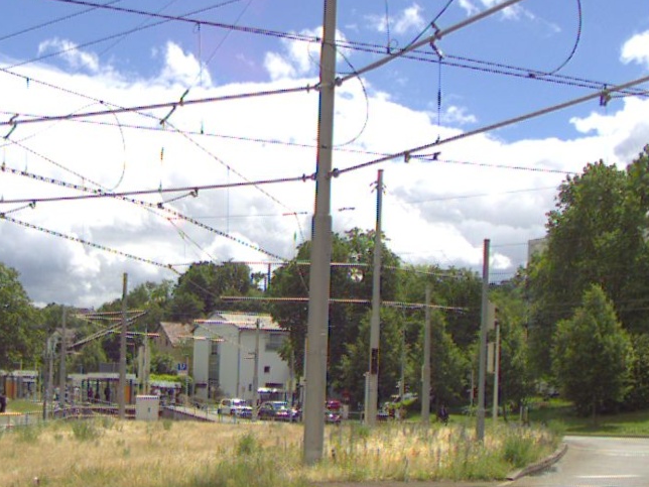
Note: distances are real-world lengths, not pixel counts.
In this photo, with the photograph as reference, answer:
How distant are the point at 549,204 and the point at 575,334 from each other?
56.4 ft

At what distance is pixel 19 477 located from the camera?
13099mm

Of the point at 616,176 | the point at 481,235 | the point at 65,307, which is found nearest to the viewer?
the point at 481,235

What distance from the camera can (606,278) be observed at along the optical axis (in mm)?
81242

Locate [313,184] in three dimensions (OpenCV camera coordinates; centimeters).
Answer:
(-27, -100, 1846)

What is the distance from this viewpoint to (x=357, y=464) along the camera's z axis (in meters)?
17.0

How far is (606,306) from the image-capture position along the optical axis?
7063cm

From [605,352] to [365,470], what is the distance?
55703 millimetres

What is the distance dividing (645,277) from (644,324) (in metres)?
3.39

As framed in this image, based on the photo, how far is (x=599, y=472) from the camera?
18.4m

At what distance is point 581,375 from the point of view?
230 ft

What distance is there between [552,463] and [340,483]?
6808 mm

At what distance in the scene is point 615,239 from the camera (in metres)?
81.9

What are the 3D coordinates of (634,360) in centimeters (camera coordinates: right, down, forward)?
(2125, 818, 7583)

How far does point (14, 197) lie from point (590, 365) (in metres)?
55.2

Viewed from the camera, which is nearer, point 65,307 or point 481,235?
point 481,235

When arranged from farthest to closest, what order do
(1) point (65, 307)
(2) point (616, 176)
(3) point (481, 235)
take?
1. (2) point (616, 176)
2. (1) point (65, 307)
3. (3) point (481, 235)

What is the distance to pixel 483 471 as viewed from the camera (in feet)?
57.6

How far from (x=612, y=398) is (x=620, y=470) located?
5999 centimetres

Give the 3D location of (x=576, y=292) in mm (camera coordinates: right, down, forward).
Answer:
(16257, 3401, 71459)

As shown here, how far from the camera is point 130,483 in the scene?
13530 millimetres

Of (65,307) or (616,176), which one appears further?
(616,176)

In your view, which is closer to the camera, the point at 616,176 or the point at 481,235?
the point at 481,235
